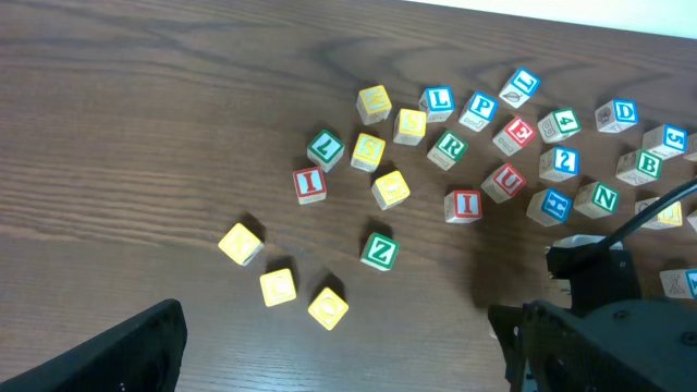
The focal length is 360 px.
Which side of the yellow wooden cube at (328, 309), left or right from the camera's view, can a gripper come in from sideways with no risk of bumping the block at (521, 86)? left
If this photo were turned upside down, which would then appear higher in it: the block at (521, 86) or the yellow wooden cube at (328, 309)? the yellow wooden cube
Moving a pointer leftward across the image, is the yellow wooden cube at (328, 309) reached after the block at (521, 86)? yes
